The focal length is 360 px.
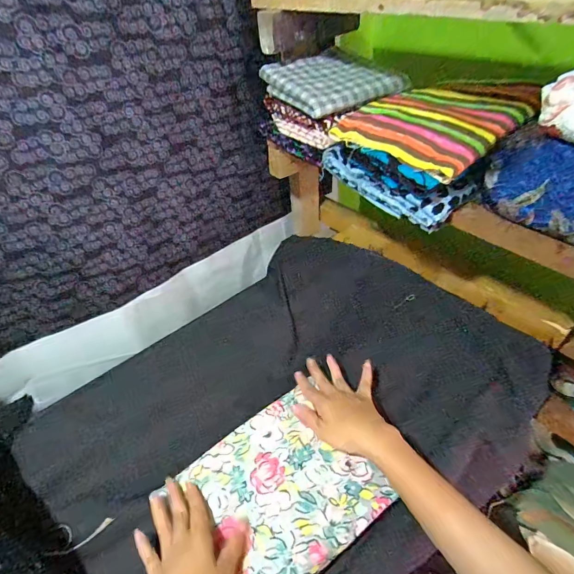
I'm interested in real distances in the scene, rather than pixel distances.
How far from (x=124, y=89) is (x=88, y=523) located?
24.40 inches

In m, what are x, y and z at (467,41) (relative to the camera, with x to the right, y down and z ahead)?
(0.340, -0.465, 0.708)

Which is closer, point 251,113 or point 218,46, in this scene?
point 218,46

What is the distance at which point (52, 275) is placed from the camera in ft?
2.044

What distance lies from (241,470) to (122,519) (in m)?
0.172

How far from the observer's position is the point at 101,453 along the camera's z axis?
0.510m

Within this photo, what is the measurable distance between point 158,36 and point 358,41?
518mm

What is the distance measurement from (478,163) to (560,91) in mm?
109

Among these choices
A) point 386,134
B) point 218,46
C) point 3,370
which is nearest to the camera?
point 386,134

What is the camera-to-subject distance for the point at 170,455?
1.742 ft

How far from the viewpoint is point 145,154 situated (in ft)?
2.066

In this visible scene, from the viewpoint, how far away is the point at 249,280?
37.49 inches

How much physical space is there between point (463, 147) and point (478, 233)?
0.109 meters

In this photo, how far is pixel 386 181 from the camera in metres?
0.489

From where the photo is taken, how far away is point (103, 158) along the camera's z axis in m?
0.581

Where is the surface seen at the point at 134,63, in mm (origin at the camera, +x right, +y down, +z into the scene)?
(-239, -348, 556)

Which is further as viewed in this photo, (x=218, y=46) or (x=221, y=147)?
(x=221, y=147)

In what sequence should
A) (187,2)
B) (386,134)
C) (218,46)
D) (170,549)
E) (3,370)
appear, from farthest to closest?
(3,370)
(218,46)
(187,2)
(386,134)
(170,549)

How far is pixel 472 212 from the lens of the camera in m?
0.479

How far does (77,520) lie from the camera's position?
0.438 metres

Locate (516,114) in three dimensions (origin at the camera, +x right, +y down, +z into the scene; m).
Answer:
(0.300, -0.226, 0.492)

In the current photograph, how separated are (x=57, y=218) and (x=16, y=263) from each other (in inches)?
4.15

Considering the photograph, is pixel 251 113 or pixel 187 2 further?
pixel 251 113
